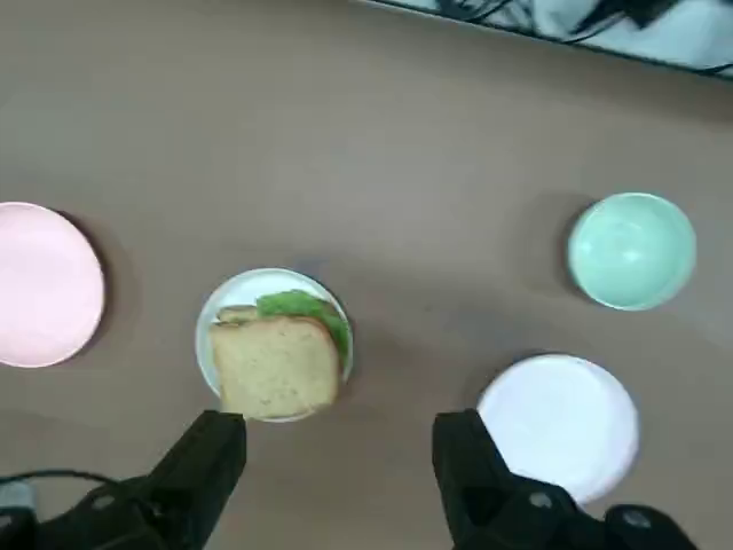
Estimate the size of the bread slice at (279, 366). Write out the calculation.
True span ≈ 13.5 cm
Edges: (219, 375), (338, 358)
Apparent span = sqrt((338 - 219)^2 + (375 - 358)^2) = 120 px
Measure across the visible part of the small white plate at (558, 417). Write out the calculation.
True span ≈ 19.0 cm
Edges: (488, 388), (634, 455)
Apparent span = sqrt((634 - 488)^2 + (455 - 388)^2) = 161 px
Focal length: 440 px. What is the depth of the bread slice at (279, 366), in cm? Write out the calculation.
Distance = focal length * true span / apparent span = 440 * 13.5 / 120 = 49.5 cm
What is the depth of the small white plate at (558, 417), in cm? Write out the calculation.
Distance = focal length * true span / apparent span = 440 * 19.0 / 161 = 51.9 cm
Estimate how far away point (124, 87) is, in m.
0.518
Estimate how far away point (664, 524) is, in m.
0.083
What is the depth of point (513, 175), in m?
0.502
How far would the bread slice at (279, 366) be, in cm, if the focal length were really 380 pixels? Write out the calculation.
Distance = focal length * true span / apparent span = 380 * 13.5 / 120 = 42.8 cm
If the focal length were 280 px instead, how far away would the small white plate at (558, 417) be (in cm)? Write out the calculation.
Distance = focal length * true span / apparent span = 280 * 19.0 / 161 = 33.0 cm
